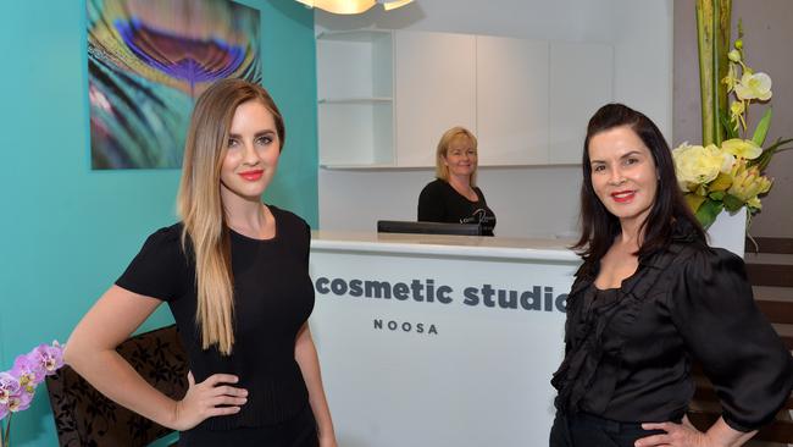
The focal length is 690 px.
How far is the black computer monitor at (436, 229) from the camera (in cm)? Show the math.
Endpoints: (376, 226), (482, 229)
Real span ~ 39.6 cm
Span in the image = sqrt((482 - 376)**2 + (229 - 226)**2) = 106 px
Depth = focal length * real span / span in the image = 690 * 39.6 / 106 = 257.8 cm
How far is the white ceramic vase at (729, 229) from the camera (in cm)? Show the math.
Endpoints: (742, 209), (742, 257)
Real span ~ 14.3 cm
Span in the image = 257 - 209 = 48 px
Depth = focal length * real span / span in the image = 690 * 14.3 / 48 = 205.6 cm
